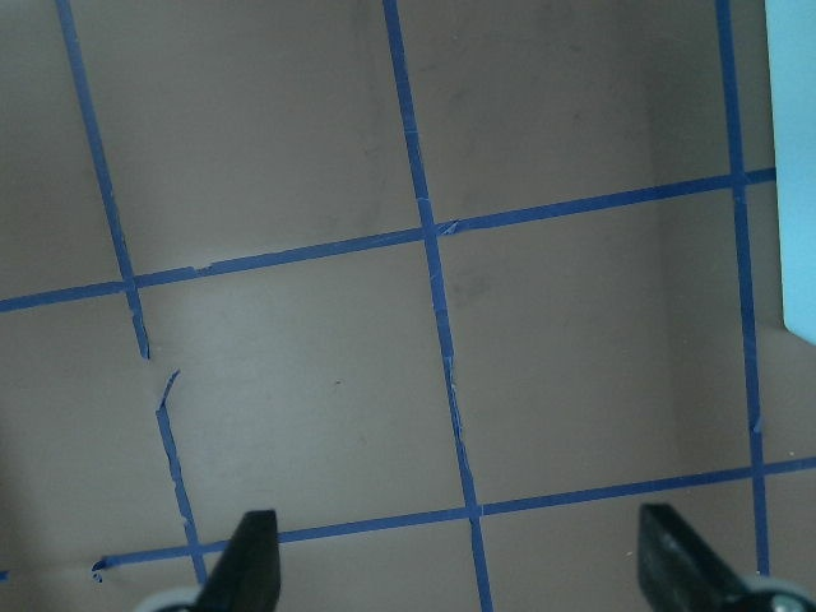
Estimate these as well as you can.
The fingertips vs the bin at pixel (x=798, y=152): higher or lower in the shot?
lower
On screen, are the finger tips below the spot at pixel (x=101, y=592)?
no
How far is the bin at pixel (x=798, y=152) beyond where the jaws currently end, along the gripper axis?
about 10.3in
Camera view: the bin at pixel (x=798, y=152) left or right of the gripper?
right
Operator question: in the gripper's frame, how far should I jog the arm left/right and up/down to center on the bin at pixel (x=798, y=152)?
right by 10.2in / up by 5.6in
